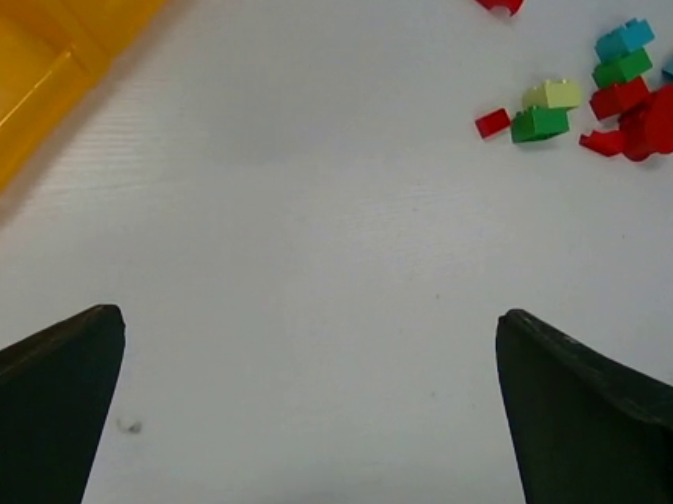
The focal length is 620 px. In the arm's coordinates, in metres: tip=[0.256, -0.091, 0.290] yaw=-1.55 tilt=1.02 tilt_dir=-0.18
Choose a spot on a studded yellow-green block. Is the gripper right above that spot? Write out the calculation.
Studded yellow-green block: pixel (556, 94)
Going straight down, the gripper lands at: (192, 318)
Offset right in the image ≈ 0.266 m
Offset up in the image ≈ 0.172 m
Image right, in the arm's axes = (cos(yaw), sin(yaw)) = (cos(-1.55), sin(-1.55)) = (0.021, -1.000)
Image up, in the arm's axes = (-sin(yaw), cos(yaw)) = (1.000, 0.021)
Move = offset right × image right + offset up × image up = 0.266 × (0.021, -1.000) + 0.172 × (1.000, 0.021) = (0.178, -0.262) m
Target = tip + move = (0.256, -0.091) + (0.178, -0.262) = (0.434, -0.353) m
Distance to move = √(0.178² + (-0.262)²) = 0.317 m
Lined up (within 0.02 m)? 0.317 ≥ 0.02, so no
